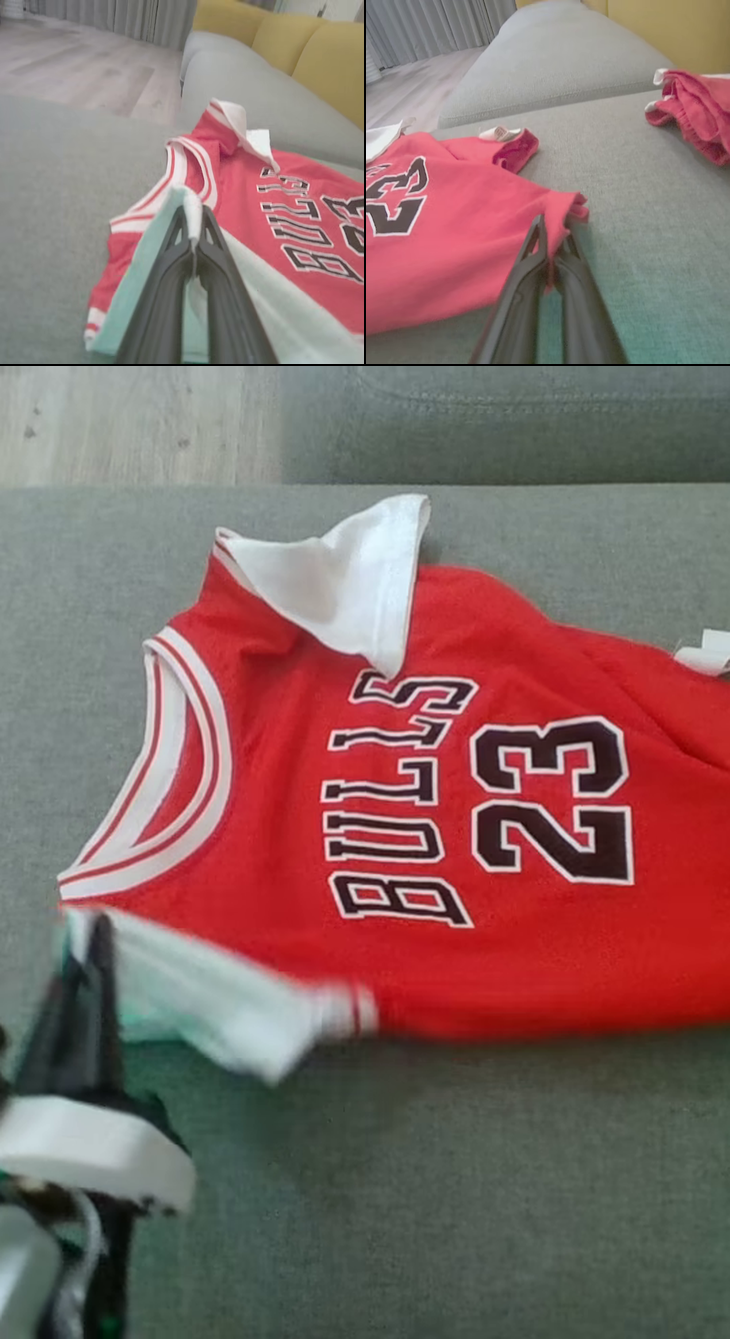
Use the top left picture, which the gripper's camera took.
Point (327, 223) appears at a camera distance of 24 cm.
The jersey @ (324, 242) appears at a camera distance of 22 cm.
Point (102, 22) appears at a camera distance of 320 cm.
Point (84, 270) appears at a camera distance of 16 cm.
